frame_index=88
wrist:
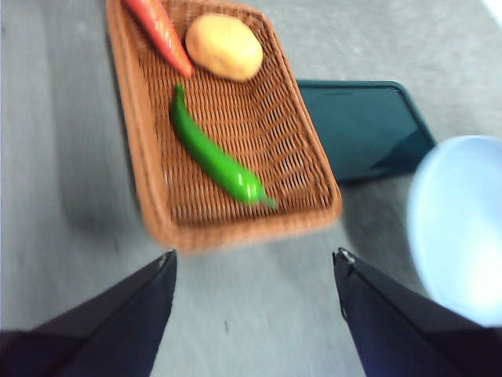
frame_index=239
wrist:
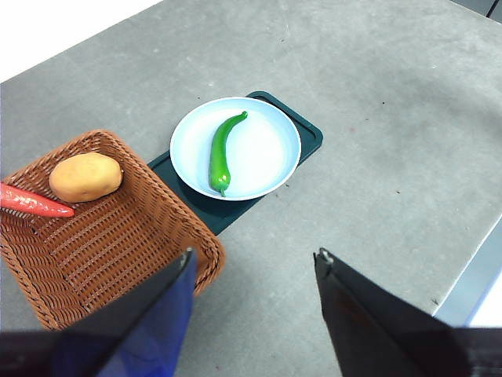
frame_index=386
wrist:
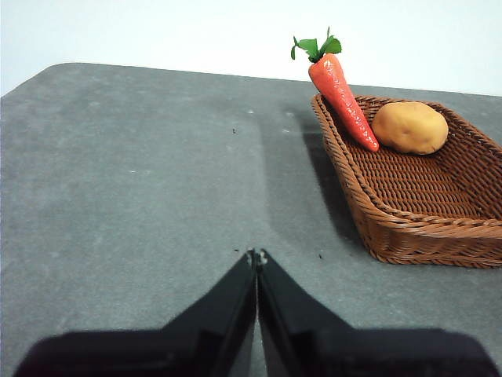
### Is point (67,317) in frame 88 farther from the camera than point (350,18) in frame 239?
no

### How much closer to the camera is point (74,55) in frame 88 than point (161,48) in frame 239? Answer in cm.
32.0

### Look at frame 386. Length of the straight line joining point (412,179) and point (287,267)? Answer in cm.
21.1

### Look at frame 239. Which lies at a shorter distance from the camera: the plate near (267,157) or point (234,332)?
point (234,332)

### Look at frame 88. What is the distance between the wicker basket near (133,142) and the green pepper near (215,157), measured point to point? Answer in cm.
8.2

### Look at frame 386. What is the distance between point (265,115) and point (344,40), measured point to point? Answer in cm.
29.0

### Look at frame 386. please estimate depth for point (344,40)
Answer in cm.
72.3

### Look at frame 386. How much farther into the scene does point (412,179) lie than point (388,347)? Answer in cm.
36.1

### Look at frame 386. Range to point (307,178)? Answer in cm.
41.6

